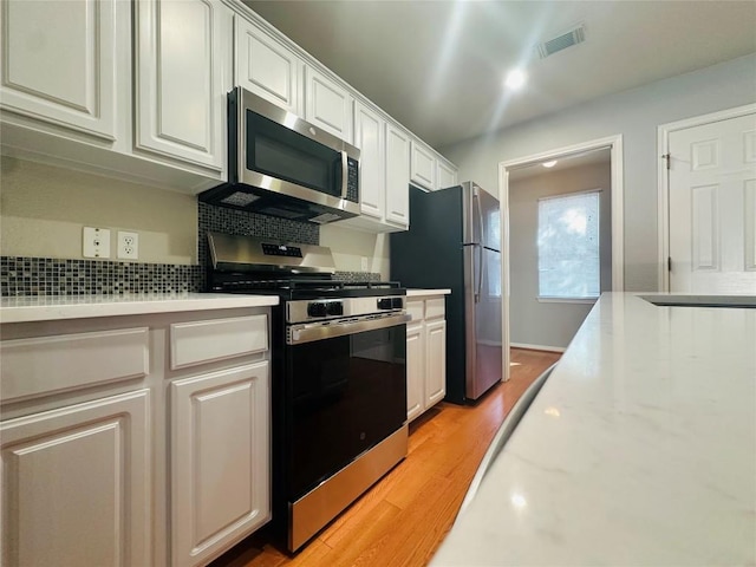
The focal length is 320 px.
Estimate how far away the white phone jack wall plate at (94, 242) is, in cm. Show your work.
Endpoints: (96, 227), (96, 258)
Physical size ≈ 11.9 cm
Apparent size = 258 − 227 = 31 px
Distance = focal length × physical size / apparent size = 320 × 11.9 / 31 = 122.8 cm
